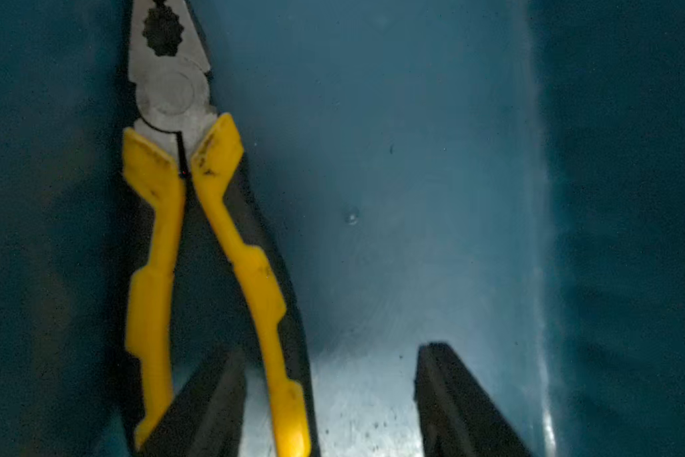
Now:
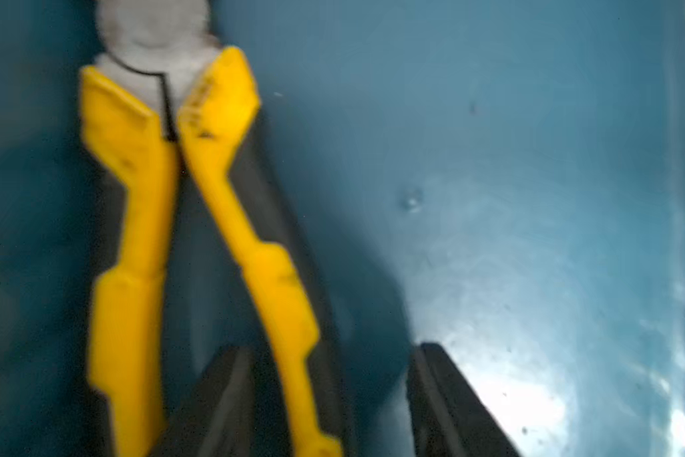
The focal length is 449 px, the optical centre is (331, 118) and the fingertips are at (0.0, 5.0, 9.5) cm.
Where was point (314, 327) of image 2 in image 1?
[283, 304]
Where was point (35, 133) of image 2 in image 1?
[87, 174]
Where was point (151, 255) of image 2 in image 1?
[170, 256]
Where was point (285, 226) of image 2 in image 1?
[262, 234]
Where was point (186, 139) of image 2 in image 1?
[195, 175]
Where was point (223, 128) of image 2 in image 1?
[220, 168]
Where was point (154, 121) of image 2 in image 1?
[173, 164]
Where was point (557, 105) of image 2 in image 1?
[447, 144]
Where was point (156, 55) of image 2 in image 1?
[175, 120]
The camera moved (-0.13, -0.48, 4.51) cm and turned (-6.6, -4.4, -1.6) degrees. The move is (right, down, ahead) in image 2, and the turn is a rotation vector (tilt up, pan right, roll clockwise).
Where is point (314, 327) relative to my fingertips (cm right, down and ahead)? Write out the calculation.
In image 1: (283, 304)
Lens distortion: small
Corrected for the turn = (283, 304) rotated by (6.6, 4.4, 1.6) degrees = (315, 244)
Parallax in y = 244 - 327 = -83 px
Pixels from centre = 244 - 118 = 126 px
Depth = (focal length * move down - pixels from centre * move ahead) / parallax = (449 * (-0.48) - 126 * 4.51) / (-83) = (-215.52 - 568.26) / (-83) = -783.78 / (-83) = 9.4 cm
Right of the camera ~ -0.4 cm
Down from the camera ~ 4.1 cm
Offset = (right, down, depth) - fingertips = (-0.4, 4.1, 9.4) - (0.0, 5.0, 9.5) = (-0.4, -0.9, -0.1) cm
Would closing now pinch that exact spot? yes
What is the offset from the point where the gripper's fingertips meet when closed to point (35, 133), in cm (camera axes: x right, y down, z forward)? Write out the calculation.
In image 1: (87, 174)
Lens distortion: small
Corrected for the turn = (87, 174) rotated by (6.6, 4.4, 1.6) degrees = (131, 115)
Parallax in x = 131 - 35 = 96 px
Pixels from centre = 131 - 331 = -200 px
Depth = (focal length * move right - pixels from centre * move ahead) / parallax = (449 * (-0.13) - (-200) * 4.51) / 96 = (-58.37 - (-902)) / 96 = 843.63 / 96 = 8.8 cm
Right of the camera = (x - centre x) * depth / focal length = (35 - 331) * 8.8 / 449 = -5.8 cm
Down from the camera = (y - centre y) * depth / focal length = (133 - 118) * 8.8 / 449 = 0.3 cm
Offset = (right, down, depth) - fingertips = (-5.8, 0.3, 8.8) - (0.0, 5.0, 9.5) = (-5.8, -4.7, -0.7) cm
Would closing now pinch that exact spot? no
